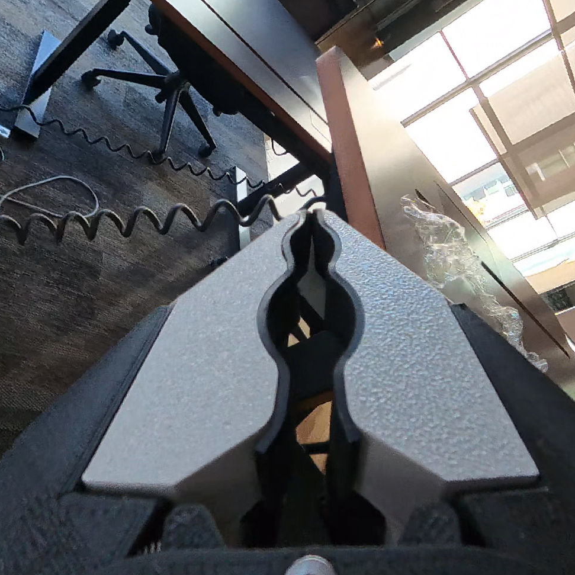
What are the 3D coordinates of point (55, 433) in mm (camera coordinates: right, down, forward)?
(-34, 21, 75)

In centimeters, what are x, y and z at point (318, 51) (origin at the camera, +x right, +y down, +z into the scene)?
(14.4, -107.1, 208.3)

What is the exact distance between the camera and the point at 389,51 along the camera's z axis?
10.343 ft

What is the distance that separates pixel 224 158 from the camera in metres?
2.582

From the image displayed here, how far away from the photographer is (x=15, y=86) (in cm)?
168.4

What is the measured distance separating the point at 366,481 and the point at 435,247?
461mm

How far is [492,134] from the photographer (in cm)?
460.4

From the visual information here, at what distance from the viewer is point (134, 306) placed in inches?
68.01

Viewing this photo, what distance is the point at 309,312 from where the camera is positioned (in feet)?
1.803

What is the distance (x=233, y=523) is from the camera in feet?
0.254

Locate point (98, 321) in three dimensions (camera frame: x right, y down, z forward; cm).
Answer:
(-60.2, 10.3, 159.6)

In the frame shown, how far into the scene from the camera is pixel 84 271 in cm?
162.5

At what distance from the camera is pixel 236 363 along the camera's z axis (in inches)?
3.33
